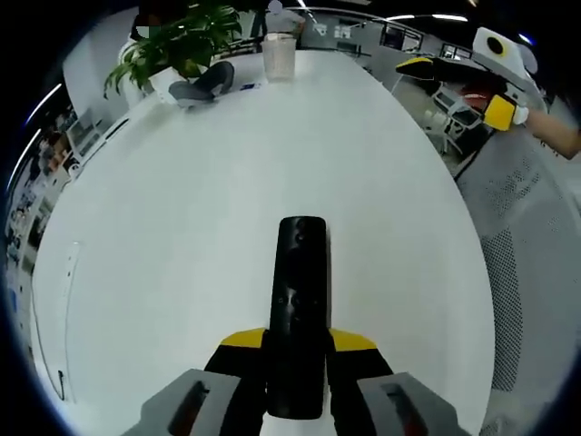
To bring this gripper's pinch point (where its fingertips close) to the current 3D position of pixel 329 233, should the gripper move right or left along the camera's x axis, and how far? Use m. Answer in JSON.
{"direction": "right", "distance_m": 0.027}

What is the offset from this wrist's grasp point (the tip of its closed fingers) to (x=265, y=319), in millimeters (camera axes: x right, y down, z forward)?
(-23, 12, 6)

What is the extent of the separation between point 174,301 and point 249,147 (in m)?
0.198

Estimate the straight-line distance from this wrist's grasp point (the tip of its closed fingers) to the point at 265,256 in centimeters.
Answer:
5.1

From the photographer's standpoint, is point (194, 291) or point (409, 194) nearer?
point (194, 291)

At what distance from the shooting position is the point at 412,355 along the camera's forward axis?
11.1 cm

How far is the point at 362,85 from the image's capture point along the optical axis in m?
0.383

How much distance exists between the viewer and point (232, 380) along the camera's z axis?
55 mm

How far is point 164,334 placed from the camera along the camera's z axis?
0.384 ft

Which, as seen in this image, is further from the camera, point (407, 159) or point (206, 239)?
point (407, 159)

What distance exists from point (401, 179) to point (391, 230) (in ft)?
0.258

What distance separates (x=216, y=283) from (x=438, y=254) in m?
0.206

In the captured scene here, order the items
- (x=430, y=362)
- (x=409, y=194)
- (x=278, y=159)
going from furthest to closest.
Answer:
(x=278, y=159) → (x=409, y=194) → (x=430, y=362)

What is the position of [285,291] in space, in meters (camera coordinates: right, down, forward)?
(-0.009, 0.035, 0.115)

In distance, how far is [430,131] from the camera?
75.39 inches

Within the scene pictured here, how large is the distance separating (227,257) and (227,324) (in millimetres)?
56

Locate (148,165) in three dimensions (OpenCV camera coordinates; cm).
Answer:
(-24.8, -11.2, 22.5)

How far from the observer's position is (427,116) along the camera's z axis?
2.117m

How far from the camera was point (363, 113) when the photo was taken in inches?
11.11

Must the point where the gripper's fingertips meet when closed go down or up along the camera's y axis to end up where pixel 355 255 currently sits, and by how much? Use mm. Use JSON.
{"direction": "up", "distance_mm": 33}

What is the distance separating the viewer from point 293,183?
0.630 ft

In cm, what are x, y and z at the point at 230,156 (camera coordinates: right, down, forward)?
(-8.9, -9.9, 21.8)

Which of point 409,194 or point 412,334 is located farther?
point 409,194

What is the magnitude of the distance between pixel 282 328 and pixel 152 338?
0.128 metres

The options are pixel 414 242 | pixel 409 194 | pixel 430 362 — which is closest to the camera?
pixel 430 362

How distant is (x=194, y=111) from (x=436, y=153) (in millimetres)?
486

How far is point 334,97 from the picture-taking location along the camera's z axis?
318 millimetres
